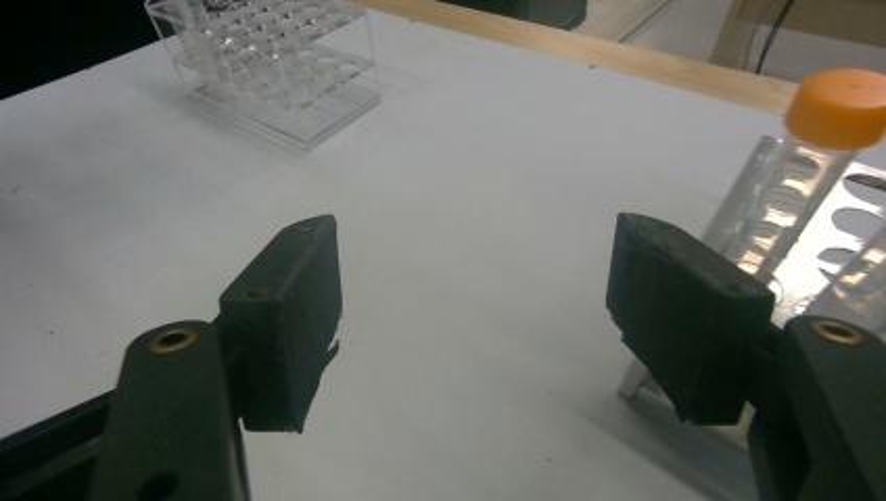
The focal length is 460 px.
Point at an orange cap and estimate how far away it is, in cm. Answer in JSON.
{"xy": [834, 117], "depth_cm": 10.7}
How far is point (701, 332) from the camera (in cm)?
7.4
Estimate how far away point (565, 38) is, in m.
0.470
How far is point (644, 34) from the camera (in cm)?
199.4
